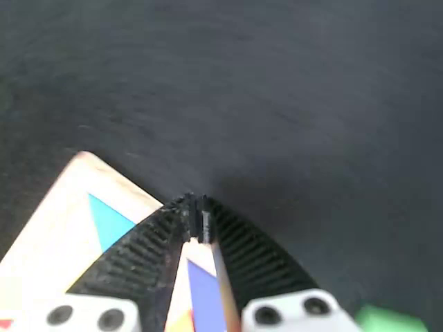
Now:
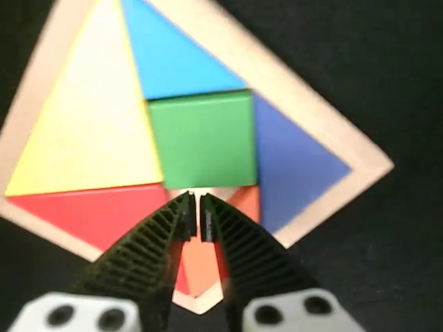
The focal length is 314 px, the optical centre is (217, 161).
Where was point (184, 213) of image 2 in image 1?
on the gripper
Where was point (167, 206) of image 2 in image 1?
on the gripper
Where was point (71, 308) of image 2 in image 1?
on the gripper
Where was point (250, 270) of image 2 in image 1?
on the gripper
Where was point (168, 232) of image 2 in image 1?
on the gripper
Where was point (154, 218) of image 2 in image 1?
on the gripper
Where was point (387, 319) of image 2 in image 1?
out of view
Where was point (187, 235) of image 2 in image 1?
on the gripper
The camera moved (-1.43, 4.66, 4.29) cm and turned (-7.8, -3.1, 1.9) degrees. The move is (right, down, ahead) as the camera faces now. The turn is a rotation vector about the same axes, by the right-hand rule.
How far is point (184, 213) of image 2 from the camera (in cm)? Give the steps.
Match in image 1: it moves with the camera, so can't triangulate
Estimated depth ≈ 11.5 cm
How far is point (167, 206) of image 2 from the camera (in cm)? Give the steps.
Match in image 1: it moves with the camera, so can't triangulate
Estimated depth ≈ 11.8 cm
